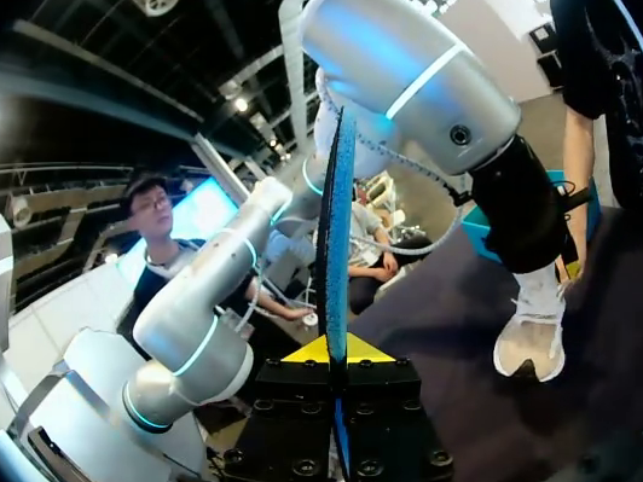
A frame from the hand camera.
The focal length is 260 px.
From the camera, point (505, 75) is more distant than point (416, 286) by 2.585 m.
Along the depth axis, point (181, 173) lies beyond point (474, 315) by 5.472 m.
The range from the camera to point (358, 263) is 1.852 m.
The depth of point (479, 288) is 0.631 m.
